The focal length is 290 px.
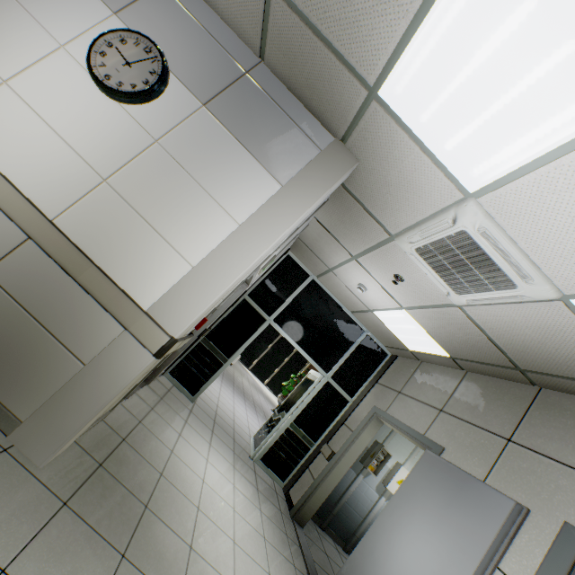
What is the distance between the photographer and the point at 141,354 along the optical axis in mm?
2062

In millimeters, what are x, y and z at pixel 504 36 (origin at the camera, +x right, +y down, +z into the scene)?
(990, -1146, 1312)

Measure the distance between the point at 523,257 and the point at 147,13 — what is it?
3.52 metres

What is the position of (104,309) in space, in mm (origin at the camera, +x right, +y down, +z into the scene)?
(-1289, 155, 2027)

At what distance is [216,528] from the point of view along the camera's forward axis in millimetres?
2820

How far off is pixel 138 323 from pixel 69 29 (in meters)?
2.38

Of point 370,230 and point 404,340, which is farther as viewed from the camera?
point 404,340

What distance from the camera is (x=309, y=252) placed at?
5.09 meters

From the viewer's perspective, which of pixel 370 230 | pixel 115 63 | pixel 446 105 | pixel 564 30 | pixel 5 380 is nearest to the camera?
pixel 564 30

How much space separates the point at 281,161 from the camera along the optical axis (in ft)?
8.04

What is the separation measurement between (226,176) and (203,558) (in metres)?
3.14

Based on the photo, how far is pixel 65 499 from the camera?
6.03 feet

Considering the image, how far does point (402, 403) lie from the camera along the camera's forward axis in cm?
458

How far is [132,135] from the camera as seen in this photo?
2.25 m

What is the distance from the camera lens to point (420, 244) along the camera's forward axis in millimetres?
2701

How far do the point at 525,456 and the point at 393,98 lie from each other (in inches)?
131

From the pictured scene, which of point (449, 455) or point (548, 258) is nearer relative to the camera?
point (548, 258)

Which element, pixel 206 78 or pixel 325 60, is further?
pixel 206 78

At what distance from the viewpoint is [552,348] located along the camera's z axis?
253cm

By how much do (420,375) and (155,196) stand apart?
15.2 feet

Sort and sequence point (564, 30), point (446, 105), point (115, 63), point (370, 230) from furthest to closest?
point (370, 230) → point (115, 63) → point (446, 105) → point (564, 30)

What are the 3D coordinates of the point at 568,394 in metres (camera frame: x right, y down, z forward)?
(2.75, 1.05, 2.82)

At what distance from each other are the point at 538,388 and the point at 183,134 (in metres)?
4.31
